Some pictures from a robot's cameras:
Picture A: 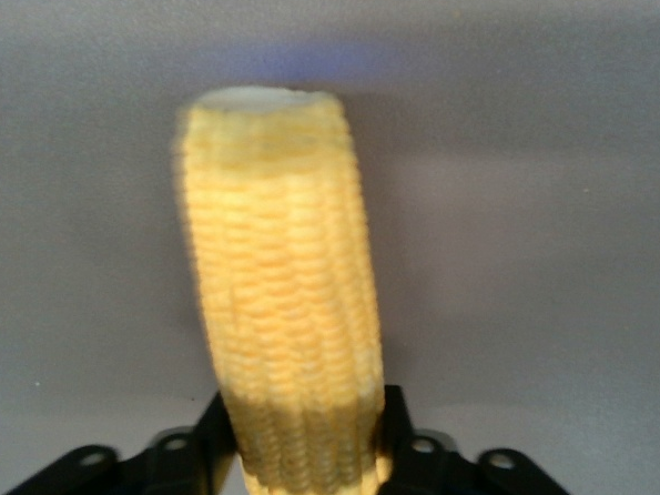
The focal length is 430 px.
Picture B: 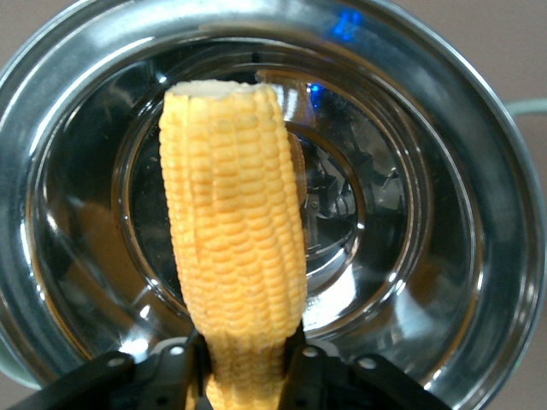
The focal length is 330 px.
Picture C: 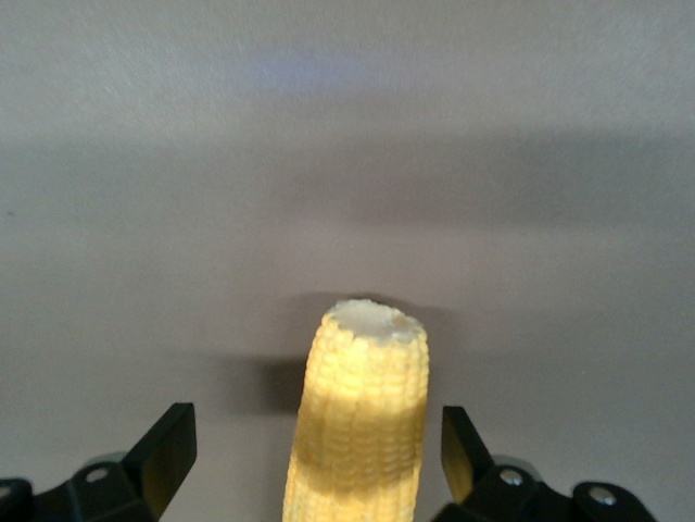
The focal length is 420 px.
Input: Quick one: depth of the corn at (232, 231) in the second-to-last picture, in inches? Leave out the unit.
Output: 4.0
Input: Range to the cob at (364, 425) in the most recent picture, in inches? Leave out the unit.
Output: 5.1
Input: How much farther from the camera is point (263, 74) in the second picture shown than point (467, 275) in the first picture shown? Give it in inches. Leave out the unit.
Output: 1.5
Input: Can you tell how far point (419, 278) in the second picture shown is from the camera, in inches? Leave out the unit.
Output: 7.6
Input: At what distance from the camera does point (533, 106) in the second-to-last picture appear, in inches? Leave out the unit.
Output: 8.7
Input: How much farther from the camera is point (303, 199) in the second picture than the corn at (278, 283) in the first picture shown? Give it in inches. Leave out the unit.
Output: 4.4
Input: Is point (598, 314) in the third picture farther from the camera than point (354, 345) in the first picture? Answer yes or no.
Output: Yes.
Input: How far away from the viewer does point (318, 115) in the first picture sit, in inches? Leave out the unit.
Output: 3.9
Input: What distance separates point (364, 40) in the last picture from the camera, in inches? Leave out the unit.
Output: 5.1
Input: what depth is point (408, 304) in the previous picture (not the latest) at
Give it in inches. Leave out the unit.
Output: 7.7
